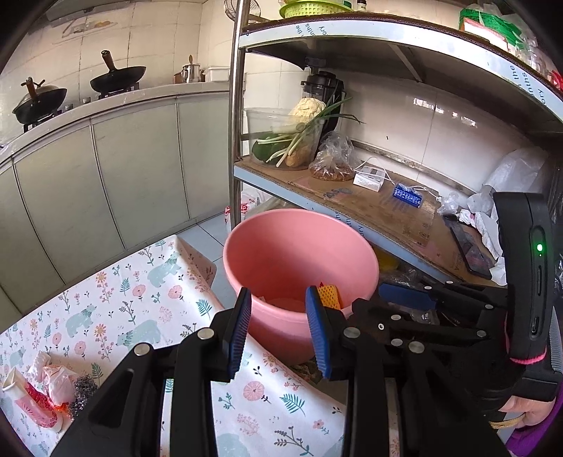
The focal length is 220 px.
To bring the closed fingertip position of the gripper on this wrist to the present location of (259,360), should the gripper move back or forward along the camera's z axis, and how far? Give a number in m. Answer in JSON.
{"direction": "forward", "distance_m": 0.069}

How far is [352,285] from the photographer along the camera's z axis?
36.2cm

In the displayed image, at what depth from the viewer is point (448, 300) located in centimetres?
13.0

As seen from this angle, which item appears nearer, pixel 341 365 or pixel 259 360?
pixel 341 365

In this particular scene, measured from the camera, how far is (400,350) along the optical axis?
68 mm

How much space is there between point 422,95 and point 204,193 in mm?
1098

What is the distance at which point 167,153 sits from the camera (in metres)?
0.83

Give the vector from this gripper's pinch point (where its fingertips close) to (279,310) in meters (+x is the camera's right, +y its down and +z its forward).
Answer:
(-0.001, 0.041, 0.088)

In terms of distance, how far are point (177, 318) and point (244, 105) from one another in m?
1.11

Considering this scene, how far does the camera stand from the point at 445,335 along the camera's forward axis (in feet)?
0.29

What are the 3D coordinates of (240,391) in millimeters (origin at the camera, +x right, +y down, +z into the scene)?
(-40, 154, 177)

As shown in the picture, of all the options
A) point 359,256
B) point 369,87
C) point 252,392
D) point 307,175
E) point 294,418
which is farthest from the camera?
point 369,87

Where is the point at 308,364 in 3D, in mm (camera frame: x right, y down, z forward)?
(58, 254, 386)

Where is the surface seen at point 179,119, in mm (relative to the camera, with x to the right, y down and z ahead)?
(-449, -537, 789)

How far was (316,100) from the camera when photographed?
0.47 m

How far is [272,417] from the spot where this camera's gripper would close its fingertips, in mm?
139

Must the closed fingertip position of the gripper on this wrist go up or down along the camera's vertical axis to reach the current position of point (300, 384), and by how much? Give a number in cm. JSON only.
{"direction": "down", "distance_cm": 11.1}

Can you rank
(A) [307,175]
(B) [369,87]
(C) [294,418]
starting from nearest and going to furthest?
(C) [294,418] < (A) [307,175] < (B) [369,87]

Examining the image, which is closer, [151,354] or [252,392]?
[151,354]

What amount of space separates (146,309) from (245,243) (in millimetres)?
188

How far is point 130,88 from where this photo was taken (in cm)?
68.7

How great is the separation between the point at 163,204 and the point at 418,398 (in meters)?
1.11

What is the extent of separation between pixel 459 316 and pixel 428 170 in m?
0.61

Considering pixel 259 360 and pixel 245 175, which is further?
pixel 245 175

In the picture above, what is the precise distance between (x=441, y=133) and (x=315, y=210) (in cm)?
50.3

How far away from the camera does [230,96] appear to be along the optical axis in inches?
19.20

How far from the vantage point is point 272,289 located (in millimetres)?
467
